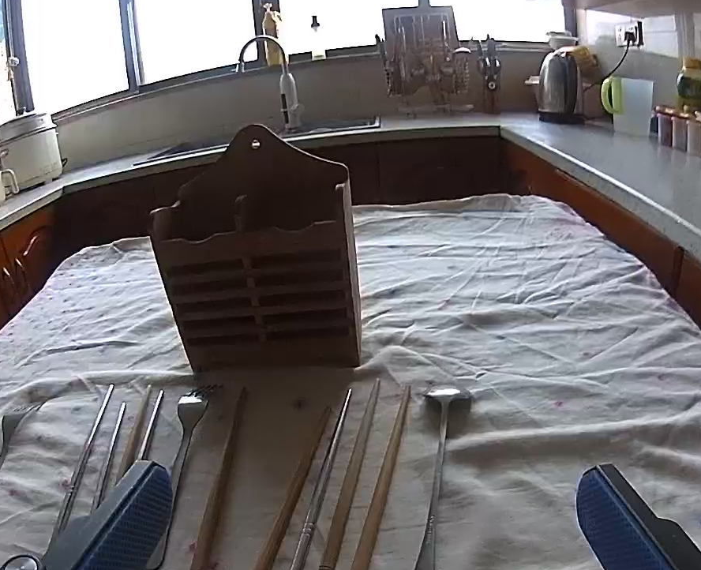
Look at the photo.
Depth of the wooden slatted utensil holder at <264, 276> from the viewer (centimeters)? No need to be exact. ~35 centimeters
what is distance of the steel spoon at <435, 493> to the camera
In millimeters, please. ~245 millimeters
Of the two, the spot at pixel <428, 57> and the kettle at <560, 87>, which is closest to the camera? the kettle at <560, 87>
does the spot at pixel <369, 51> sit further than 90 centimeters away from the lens yes
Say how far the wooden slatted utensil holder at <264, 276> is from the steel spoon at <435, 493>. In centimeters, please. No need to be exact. ~19 centimeters
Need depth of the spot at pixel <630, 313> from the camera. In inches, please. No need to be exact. ~15 inches
